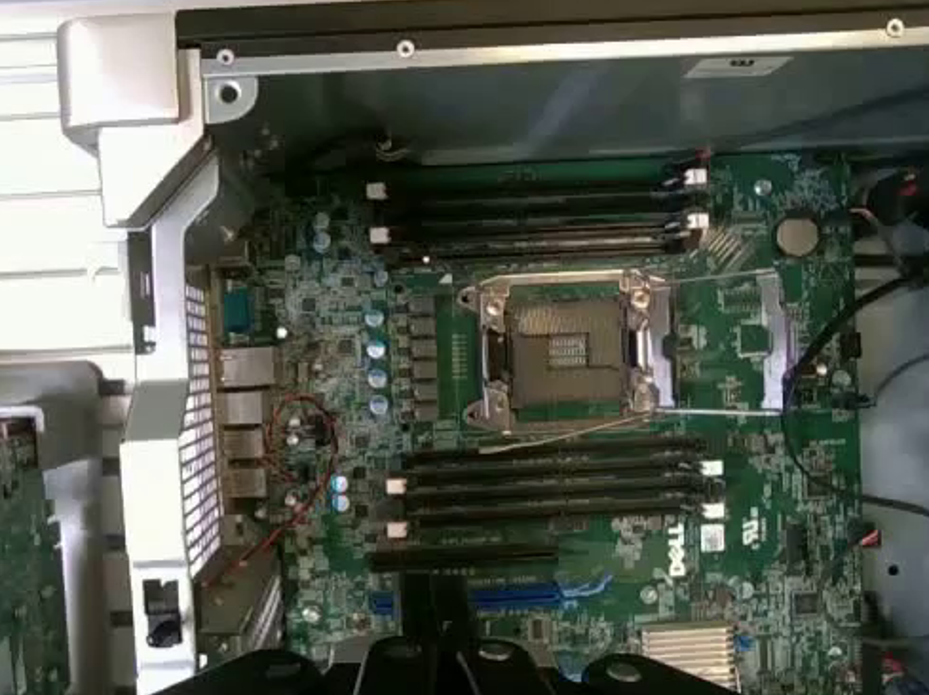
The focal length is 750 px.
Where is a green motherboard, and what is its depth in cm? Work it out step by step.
Position in the image: (753, 566)
Edge pixels: (267, 454), (782, 440)
Size in the image = √((782 − 267)² + (454 − 440)²) = 515 px
True size ≈ 24.9 cm
Distance = focal length × true size / size in the image = 750 × 24.9 / 515 = 36.3 cm
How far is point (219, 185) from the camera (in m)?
0.227
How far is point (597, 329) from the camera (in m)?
0.358
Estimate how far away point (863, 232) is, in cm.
35.9
